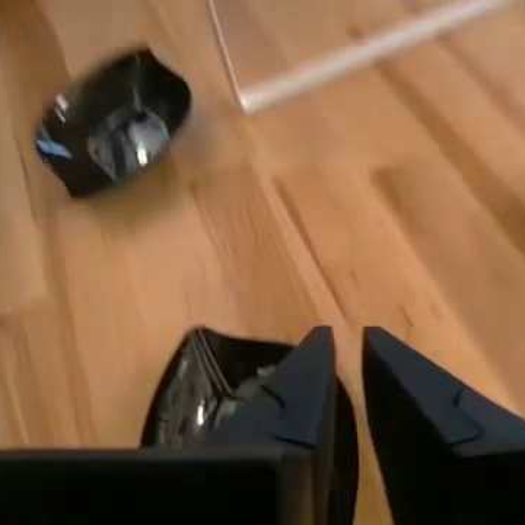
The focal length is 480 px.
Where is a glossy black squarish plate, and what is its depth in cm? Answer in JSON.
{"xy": [115, 117], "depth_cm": 27.2}
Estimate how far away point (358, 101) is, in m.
0.27
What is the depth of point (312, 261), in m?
0.24
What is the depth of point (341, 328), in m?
0.22
